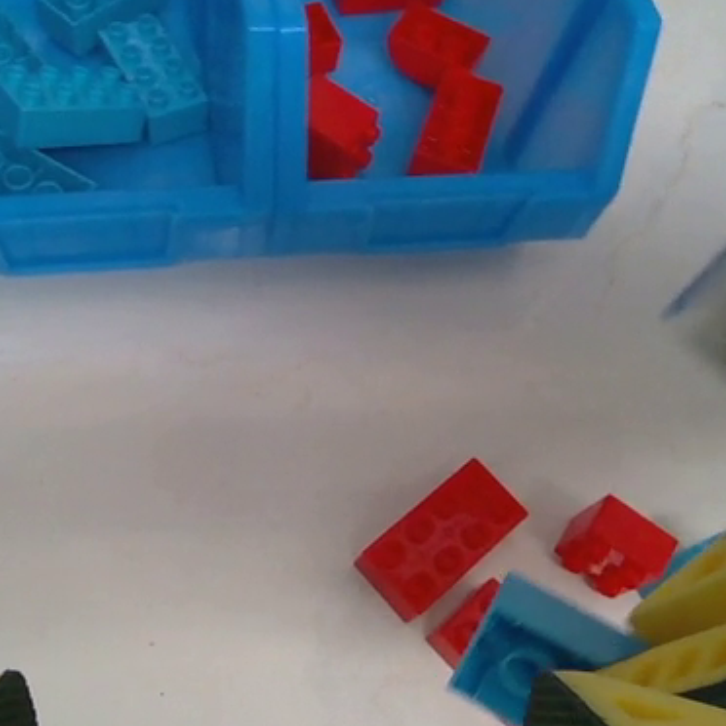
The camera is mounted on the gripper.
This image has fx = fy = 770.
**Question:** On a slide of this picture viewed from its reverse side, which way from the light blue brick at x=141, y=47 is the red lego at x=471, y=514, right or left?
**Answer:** left

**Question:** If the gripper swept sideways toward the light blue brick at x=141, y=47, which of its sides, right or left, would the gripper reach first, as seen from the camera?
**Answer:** right

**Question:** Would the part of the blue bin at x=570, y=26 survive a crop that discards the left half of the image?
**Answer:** yes

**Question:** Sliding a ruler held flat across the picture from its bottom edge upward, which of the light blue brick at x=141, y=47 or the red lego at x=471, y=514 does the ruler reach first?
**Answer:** the red lego

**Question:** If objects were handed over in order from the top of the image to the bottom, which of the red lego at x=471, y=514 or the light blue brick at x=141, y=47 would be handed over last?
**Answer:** the red lego

